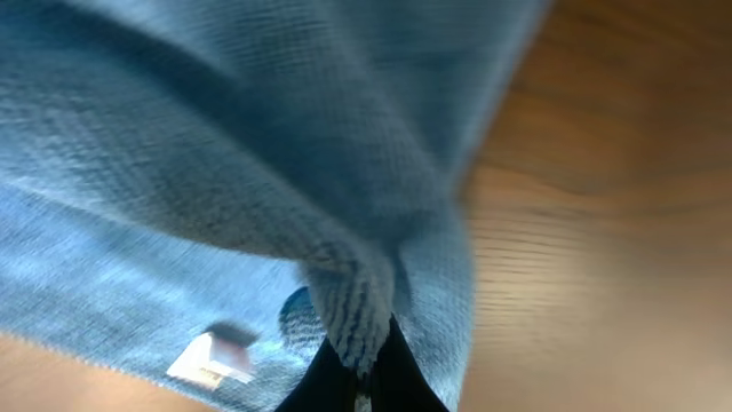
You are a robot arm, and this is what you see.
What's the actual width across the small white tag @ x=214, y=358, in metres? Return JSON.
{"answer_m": 0.028}

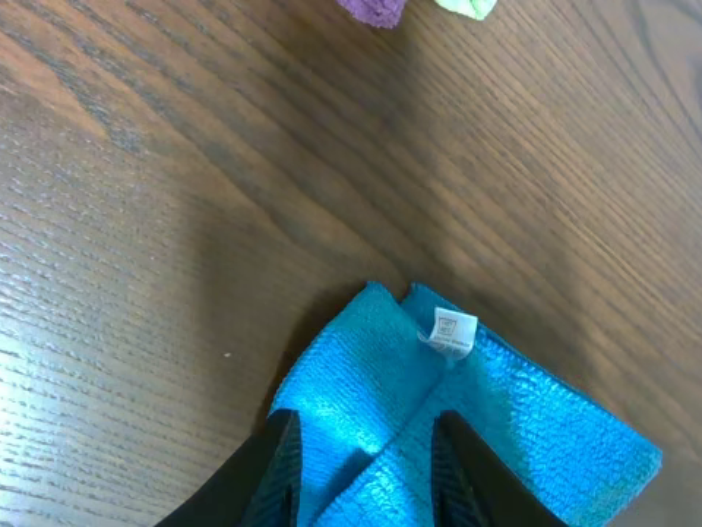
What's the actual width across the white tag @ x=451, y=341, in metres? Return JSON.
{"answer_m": 0.017}

